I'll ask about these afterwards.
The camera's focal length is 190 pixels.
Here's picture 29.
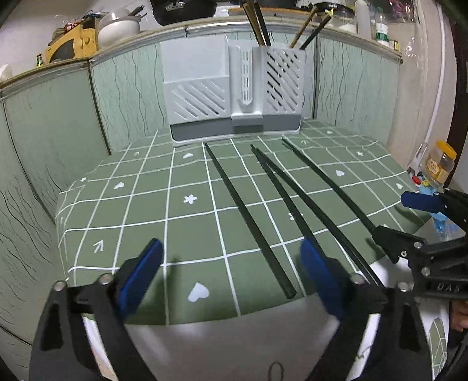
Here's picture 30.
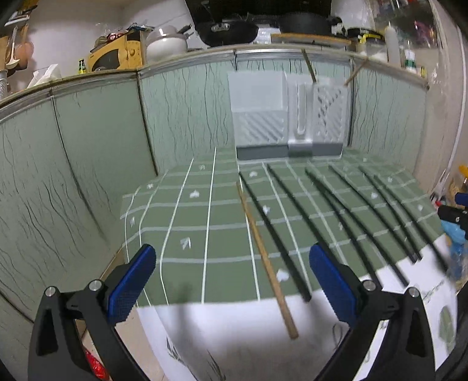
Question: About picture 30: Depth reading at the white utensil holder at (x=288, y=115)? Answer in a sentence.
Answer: It's about 32 centimeters away.

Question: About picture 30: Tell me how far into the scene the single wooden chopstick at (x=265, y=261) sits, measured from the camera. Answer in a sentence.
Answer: That's 18 centimeters.

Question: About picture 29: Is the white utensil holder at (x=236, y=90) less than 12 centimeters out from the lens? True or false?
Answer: false

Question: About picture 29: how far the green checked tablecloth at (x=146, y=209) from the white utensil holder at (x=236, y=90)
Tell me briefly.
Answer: Close to 22 centimeters.

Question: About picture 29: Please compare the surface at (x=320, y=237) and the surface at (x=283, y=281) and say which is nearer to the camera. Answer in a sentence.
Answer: I'd say the surface at (x=283, y=281).

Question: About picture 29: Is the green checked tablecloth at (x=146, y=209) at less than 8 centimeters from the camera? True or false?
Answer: false

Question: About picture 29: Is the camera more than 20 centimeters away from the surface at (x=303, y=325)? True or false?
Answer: false

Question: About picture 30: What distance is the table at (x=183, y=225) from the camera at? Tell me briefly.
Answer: Roughly 23 centimeters.

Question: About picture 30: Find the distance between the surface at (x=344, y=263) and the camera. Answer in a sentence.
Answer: It's about 16 centimeters away.

